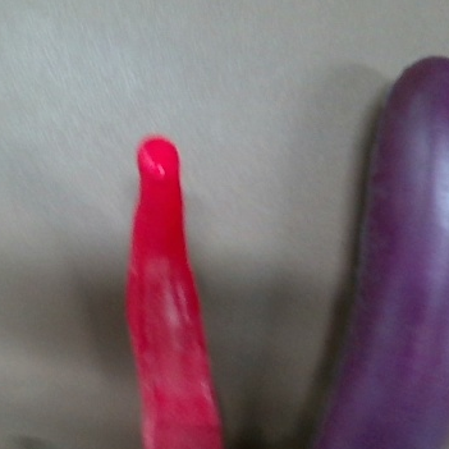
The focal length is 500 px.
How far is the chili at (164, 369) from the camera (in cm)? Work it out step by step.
Actual size ≈ 2.4 cm
Opposite edges: (138, 374), (208, 362)
Apparent size = sqrt((208 - 138)^2 + (374 - 362)^2) = 71 px
Depth = focal length * actual size / apparent size = 500 * 2.4 / 71 = 16.9 cm
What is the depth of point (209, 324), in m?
0.17
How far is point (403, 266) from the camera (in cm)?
13.1
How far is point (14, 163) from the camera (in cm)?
14.9
